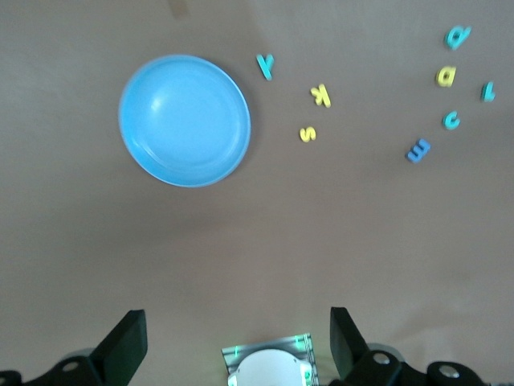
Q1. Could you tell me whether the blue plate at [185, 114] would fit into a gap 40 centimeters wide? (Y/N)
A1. Y

